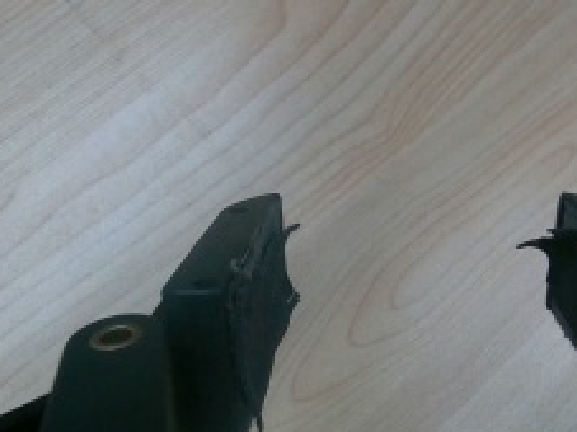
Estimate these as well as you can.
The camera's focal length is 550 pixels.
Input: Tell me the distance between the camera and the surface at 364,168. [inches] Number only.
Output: 8.8
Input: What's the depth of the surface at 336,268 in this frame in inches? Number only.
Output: 8.5
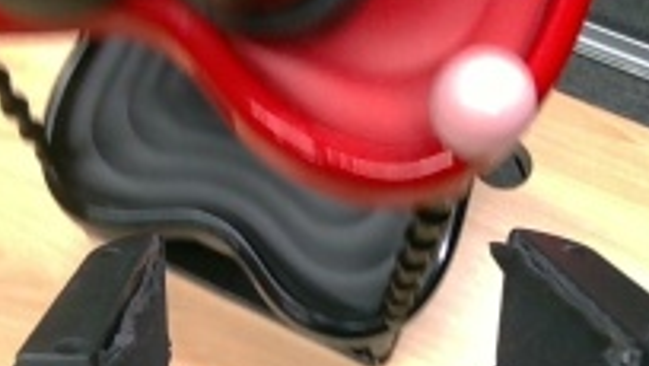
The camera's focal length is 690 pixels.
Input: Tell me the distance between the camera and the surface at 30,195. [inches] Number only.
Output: 22.4
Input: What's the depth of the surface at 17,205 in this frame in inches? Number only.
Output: 22.2
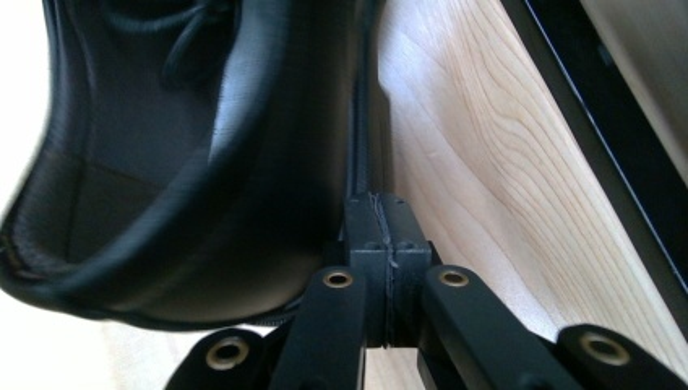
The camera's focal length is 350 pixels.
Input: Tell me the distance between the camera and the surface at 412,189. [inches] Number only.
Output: 6.9
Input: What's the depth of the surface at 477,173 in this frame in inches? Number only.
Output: 7.0
